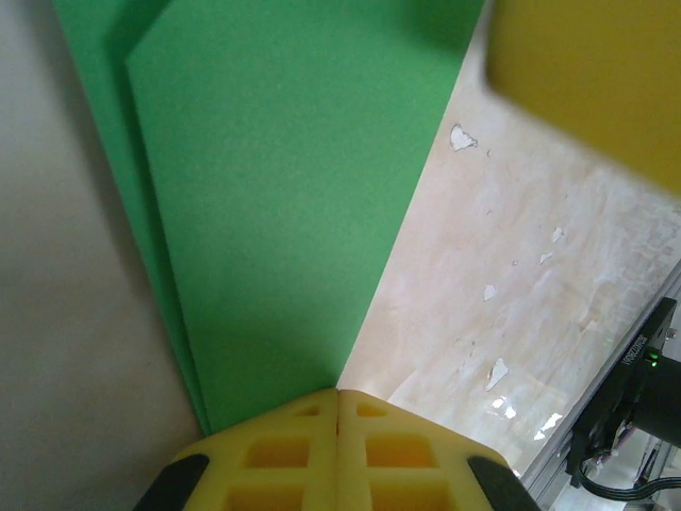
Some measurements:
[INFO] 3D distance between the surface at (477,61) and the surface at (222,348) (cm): 8
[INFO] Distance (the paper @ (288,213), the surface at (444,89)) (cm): 4
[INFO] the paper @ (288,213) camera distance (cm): 7
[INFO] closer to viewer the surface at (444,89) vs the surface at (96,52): surface at (96,52)
